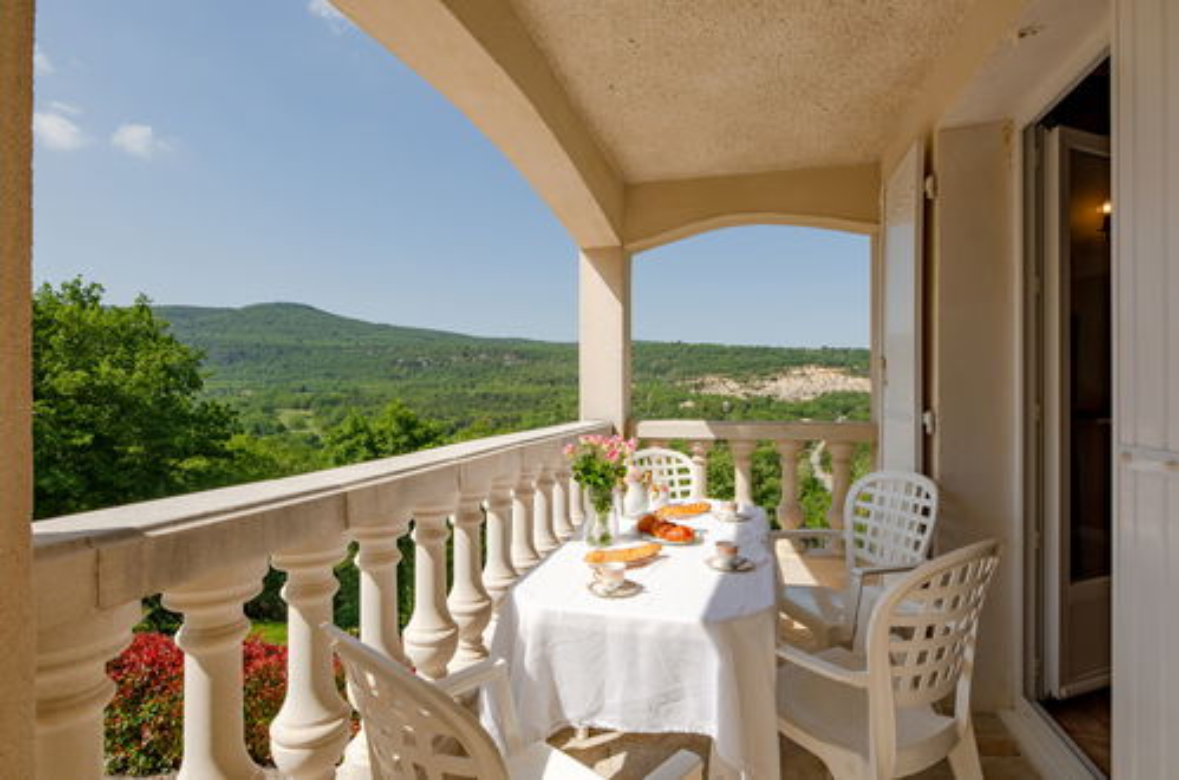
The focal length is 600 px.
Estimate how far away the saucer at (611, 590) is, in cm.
162.9
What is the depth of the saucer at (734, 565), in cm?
183.7
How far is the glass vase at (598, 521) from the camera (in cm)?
206.8
